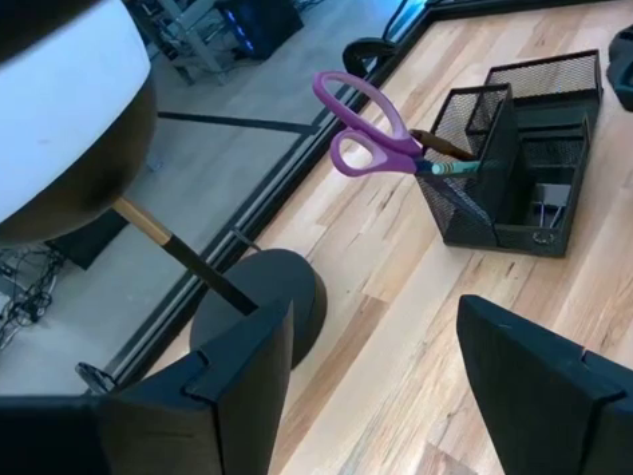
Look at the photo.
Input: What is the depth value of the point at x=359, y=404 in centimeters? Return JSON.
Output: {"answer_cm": 35}
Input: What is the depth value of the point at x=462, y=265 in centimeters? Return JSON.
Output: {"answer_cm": 38}
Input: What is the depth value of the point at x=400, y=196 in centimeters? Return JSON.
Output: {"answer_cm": 47}
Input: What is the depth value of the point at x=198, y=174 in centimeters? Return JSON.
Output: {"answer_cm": 274}
